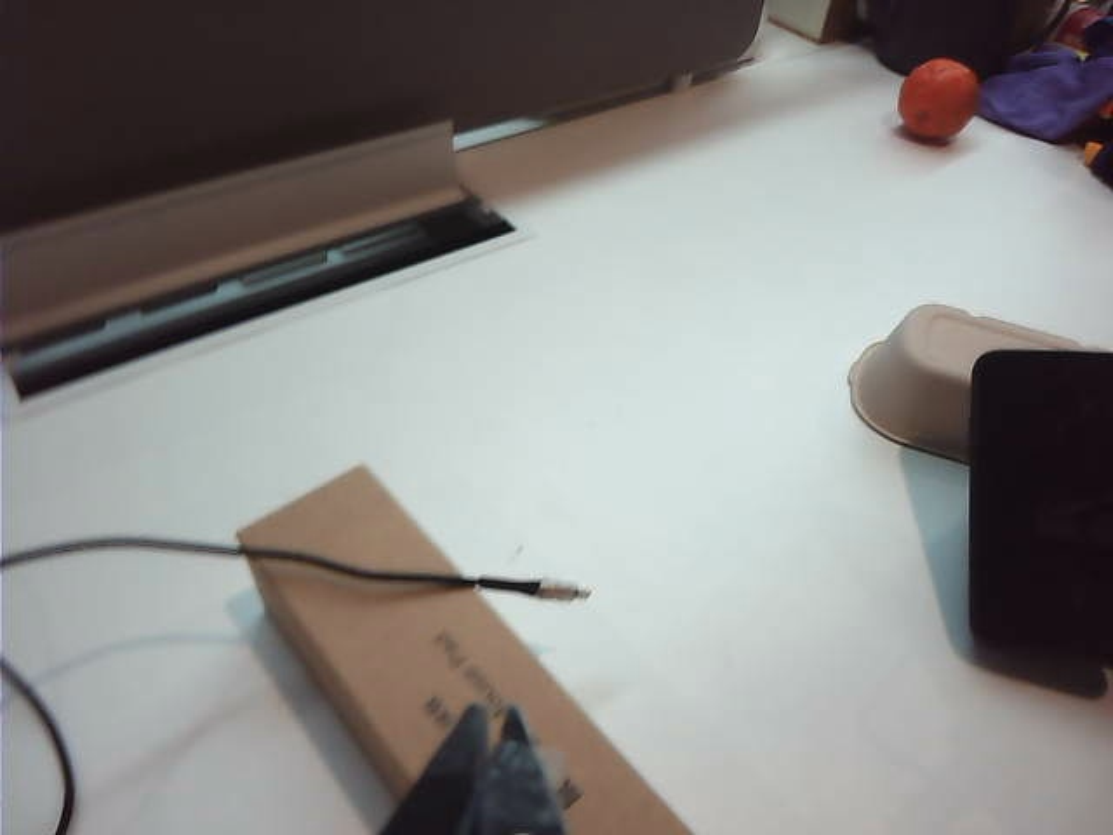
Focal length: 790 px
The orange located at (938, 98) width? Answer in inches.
3.1

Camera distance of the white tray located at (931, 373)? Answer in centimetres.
49.9

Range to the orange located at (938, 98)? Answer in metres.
0.804

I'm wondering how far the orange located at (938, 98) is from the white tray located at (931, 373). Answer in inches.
17.7

